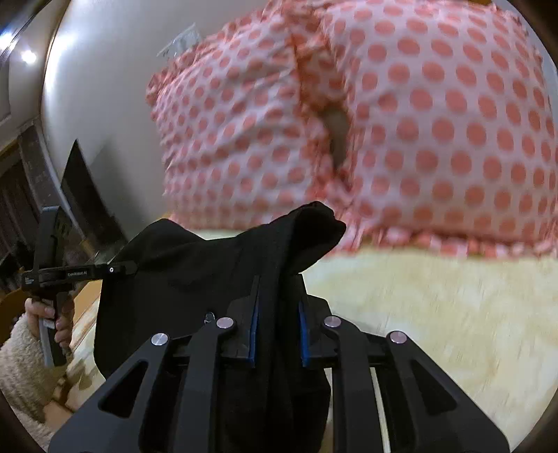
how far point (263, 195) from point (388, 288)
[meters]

0.239 meters

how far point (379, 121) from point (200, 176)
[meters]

0.340 meters

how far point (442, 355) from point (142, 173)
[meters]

0.984 meters

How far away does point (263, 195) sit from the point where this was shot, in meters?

0.357 meters

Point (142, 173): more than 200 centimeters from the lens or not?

No

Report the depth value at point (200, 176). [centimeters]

41.0 centimeters

